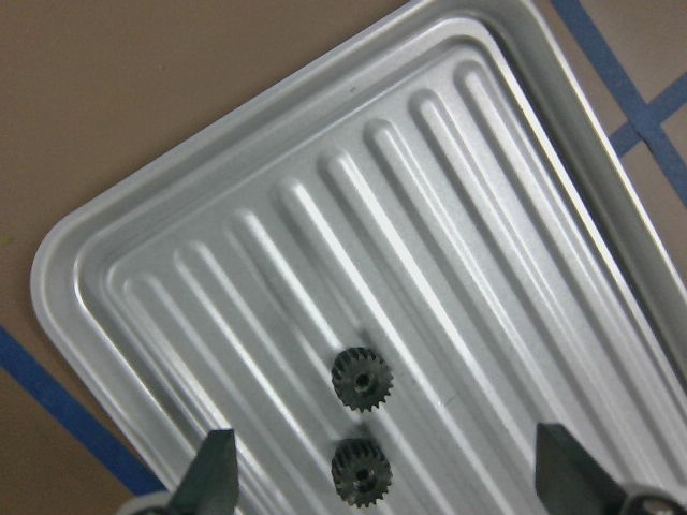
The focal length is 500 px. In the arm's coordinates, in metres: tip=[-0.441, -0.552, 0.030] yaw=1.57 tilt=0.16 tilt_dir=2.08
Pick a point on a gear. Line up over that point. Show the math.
Gear: at (361, 376)
Where the gripper would land: (371, 417)
Gap right in the picture ≈ -0.003 m
Gap up in the picture ≈ 0.014 m
Picture right, in the arm's axes = (cos(yaw), sin(yaw)) = (cos(1.57), sin(1.57)) = (0.001, 1.000)
Picture up, in the arm's axes = (-sin(yaw), cos(yaw)) = (-1.000, 0.001)
Move = gap right × picture right + gap up × picture up = -0.003 × (0.001, 1.000) + 0.014 × (-1.000, 0.001) = (-0.014, -0.003) m
Goal = tip + move = (-0.441, -0.552) + (-0.014, -0.003) = (-0.455, -0.555) m
Distance to move = √((-0.014)² + (-0.003)²) = 0.014 m
Already lined up (within 0.02 m)? 0.014 < 0.02, so yes
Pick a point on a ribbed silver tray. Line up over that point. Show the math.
Ribbed silver tray: at (388, 204)
Where the gripper would land: (371, 417)
Gap right in the picture ≈ 0.009 m
Gap up in the picture ≈ 0.077 m
Picture right, in the arm's axes = (cos(yaw), sin(yaw)) = (cos(1.57), sin(1.57)) = (0.001, 1.000)
Picture up, in the arm's axes = (-sin(yaw), cos(yaw)) = (-1.000, 0.001)
Move = gap right × picture right + gap up × picture up = 0.009 × (0.001, 1.000) + 0.077 × (-1.000, 0.001) = (-0.077, 0.009) m
Goal = tip + move = (-0.441, -0.552) + (-0.077, 0.009) = (-0.518, -0.543) m
Distance to move = √((-0.077)² + 0.009²) = 0.078 m
Already lined up (within 0.02 m)? 0.078 ≥ 0.02, so no
